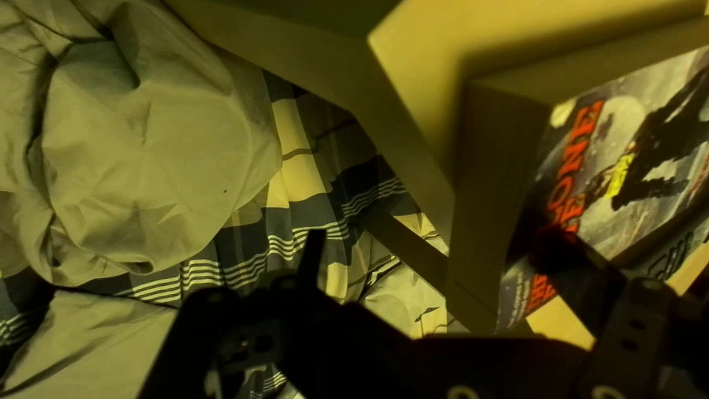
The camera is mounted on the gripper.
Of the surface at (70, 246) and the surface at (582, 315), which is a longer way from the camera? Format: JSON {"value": "surface at (70, 246)"}
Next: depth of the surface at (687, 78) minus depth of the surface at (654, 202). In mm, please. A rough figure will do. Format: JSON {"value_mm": -50}
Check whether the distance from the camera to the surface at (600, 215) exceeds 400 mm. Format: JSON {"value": false}
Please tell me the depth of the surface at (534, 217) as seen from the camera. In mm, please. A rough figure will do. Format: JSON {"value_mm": 139}
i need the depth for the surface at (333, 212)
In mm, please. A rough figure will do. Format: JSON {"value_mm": 652}
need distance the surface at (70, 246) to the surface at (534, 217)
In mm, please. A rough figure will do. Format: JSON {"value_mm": 452}
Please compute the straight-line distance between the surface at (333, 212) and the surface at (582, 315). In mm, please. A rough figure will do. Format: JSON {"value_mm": 530}
